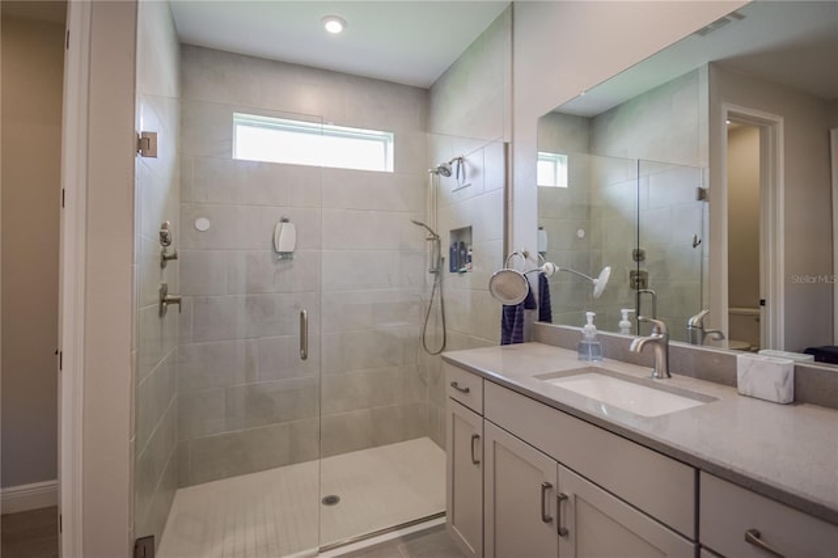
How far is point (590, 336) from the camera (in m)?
1.571
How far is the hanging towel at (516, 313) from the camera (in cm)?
198.0
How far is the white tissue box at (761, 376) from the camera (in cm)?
103.2
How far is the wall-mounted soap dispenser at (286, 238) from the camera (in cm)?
234.4
